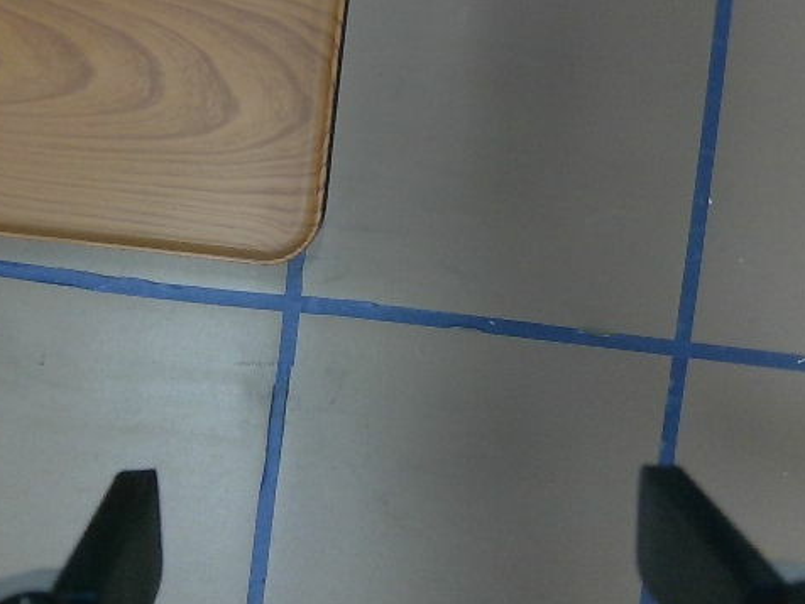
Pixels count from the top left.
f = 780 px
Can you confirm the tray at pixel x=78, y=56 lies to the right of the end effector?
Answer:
No
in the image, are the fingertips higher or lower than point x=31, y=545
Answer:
Higher
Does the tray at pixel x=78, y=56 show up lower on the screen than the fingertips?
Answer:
No
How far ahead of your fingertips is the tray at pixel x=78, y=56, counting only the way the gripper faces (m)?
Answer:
0.330m
